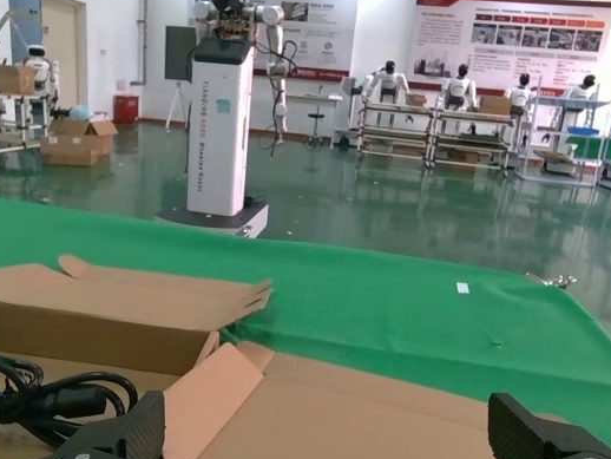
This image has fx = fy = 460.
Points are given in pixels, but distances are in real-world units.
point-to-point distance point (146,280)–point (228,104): 1.94 metres
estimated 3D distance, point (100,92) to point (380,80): 3.84 metres
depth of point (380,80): 5.84 metres
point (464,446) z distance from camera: 0.39 metres
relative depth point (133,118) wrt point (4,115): 2.04 metres
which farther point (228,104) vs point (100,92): point (100,92)
